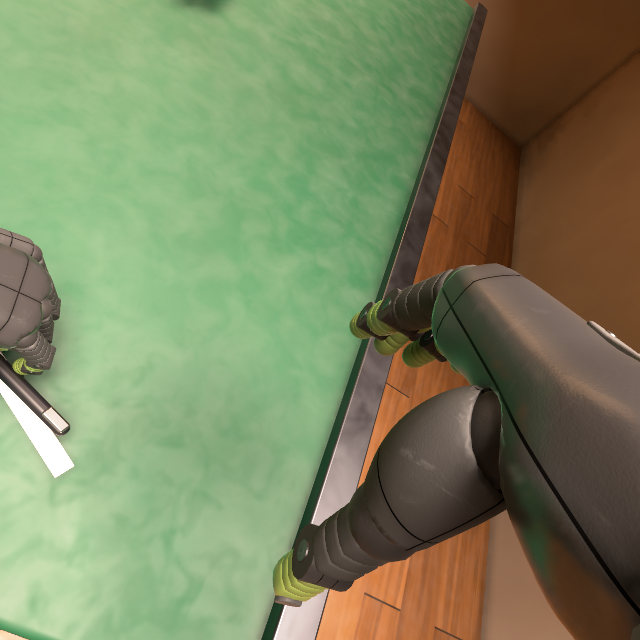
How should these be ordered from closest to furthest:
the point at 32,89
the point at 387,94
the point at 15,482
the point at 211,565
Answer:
1. the point at 15,482
2. the point at 211,565
3. the point at 32,89
4. the point at 387,94

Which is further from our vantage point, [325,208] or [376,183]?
[376,183]

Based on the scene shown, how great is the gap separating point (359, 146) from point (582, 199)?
6.054 ft

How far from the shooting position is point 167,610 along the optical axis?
33.3 cm

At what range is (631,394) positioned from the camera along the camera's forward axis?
0.07m

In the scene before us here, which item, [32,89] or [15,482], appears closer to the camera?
[15,482]

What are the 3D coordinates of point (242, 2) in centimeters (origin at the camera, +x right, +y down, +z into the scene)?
(-13.0, -53.1, 71.4)

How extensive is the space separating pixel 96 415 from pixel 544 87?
3.20 metres

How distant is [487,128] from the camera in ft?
9.33

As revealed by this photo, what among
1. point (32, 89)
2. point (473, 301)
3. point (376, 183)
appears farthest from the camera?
point (376, 183)

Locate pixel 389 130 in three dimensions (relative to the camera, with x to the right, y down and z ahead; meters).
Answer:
(0.128, -0.348, 0.784)

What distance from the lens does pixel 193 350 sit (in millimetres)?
428

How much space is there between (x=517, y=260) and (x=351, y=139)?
1.84 m

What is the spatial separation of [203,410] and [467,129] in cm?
281.0

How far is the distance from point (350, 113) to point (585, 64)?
2599 mm

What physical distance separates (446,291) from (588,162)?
260.4 cm

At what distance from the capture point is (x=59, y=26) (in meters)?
0.51

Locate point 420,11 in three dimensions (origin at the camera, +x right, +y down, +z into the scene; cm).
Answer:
(25.7, -78.9, 109.3)

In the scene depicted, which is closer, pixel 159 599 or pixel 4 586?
pixel 4 586

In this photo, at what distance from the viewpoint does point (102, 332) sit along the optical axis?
1.285ft

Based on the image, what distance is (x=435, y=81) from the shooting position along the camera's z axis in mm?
968

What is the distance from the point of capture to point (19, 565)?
0.30m

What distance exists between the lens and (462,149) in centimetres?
253.8
